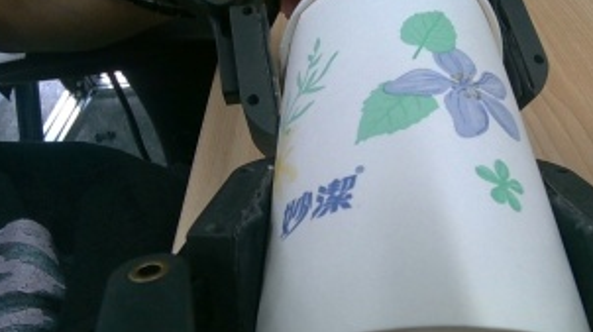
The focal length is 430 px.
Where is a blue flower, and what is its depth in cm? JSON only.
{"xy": [476, 99], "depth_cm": 7.0}
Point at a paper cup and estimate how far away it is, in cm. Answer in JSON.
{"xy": [421, 305], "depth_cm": 4.8}
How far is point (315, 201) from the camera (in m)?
0.062
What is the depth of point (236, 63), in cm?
11.6
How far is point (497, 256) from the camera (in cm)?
5.3
